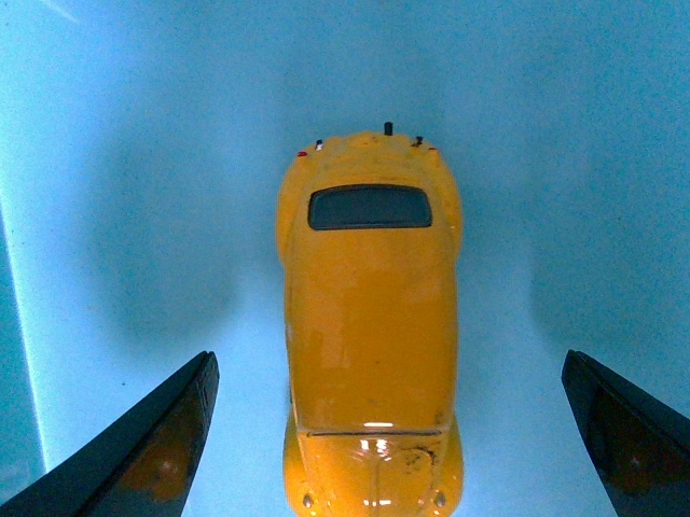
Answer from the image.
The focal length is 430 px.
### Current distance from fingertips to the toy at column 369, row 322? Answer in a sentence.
The straight-line distance between the gripper tips and the toy at column 369, row 322 is 0.024 m.

